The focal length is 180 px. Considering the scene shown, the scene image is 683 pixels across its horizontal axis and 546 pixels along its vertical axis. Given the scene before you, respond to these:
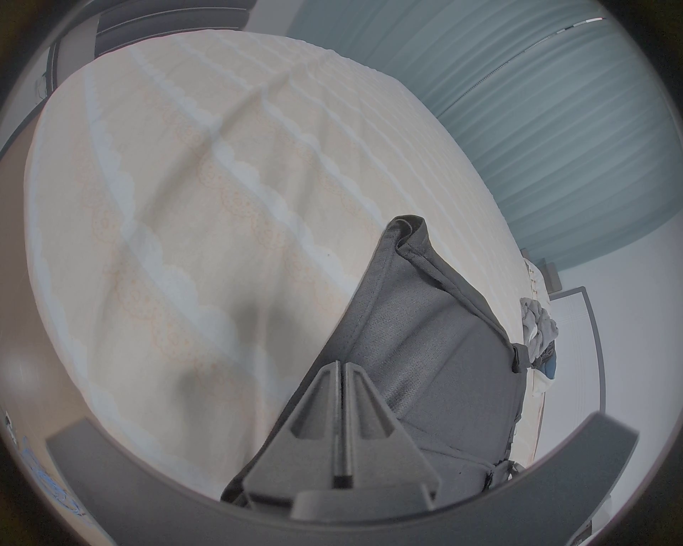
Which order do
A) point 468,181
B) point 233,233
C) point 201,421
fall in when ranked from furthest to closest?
point 468,181 → point 233,233 → point 201,421

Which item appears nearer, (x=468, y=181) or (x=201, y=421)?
(x=201, y=421)

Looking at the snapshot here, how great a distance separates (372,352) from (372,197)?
0.142m

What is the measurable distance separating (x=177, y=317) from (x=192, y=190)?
0.242 feet

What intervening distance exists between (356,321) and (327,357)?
0.029m

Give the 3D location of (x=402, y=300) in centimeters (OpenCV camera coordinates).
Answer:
(5.0, 2.1, 14.1)

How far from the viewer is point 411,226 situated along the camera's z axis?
0.151 m

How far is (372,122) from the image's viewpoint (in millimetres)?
246

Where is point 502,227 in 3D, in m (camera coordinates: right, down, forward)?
(0.777, -0.220, 0.689)

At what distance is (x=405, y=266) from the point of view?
0.156 meters

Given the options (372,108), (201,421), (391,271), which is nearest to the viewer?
(201,421)

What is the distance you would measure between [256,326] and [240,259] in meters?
0.038

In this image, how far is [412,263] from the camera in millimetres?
160

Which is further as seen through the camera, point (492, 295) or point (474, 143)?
point (474, 143)

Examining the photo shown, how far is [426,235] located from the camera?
14.8 cm

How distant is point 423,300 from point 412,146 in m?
0.312

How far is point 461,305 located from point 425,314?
87mm

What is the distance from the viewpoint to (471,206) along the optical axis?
0.410 meters

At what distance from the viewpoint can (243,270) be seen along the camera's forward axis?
94 millimetres

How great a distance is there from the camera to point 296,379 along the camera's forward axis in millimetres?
92

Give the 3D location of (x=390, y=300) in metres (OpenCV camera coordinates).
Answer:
(0.037, 0.020, 0.135)

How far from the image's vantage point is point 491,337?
0.237 metres

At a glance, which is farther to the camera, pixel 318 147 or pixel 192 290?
pixel 318 147
